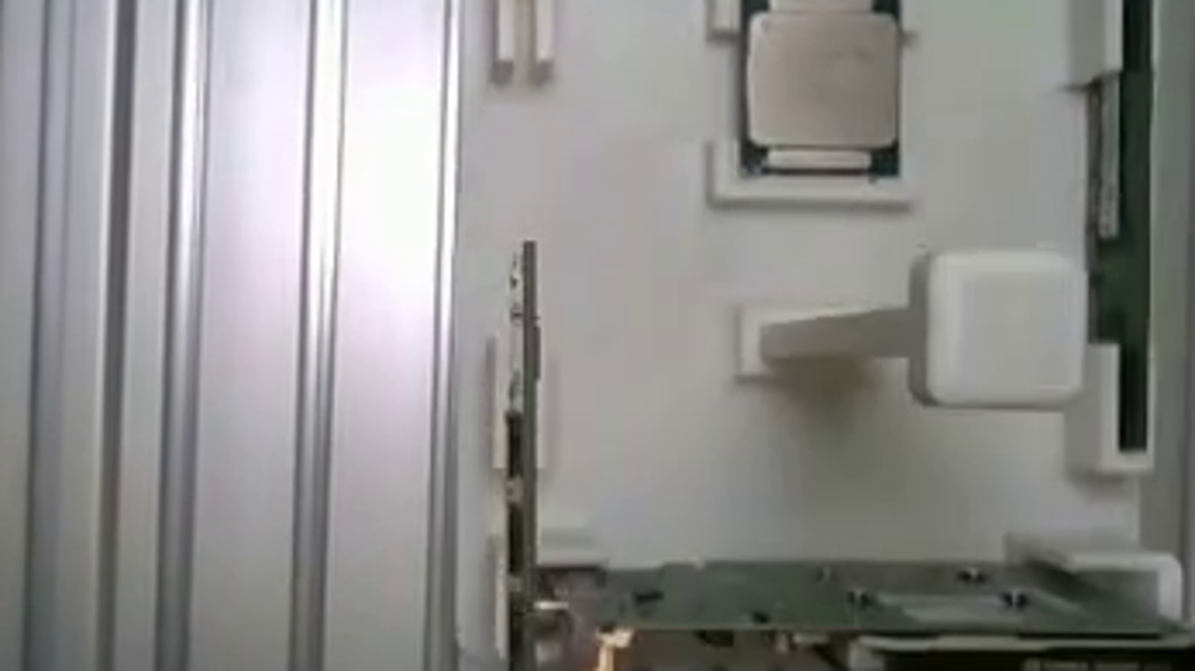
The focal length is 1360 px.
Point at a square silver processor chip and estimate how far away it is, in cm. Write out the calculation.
Position in the image: (824, 49)
Edge pixels: (745, 80), (897, 80)
Size in the image = 897 - 745 = 152 px
Real size ≈ 4.2 cm
Distance = focal length · real size / size in the image = 1360 · 4.2 / 152 = 37.6 cm
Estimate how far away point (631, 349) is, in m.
0.386
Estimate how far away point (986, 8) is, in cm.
38.7
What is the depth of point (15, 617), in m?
0.393
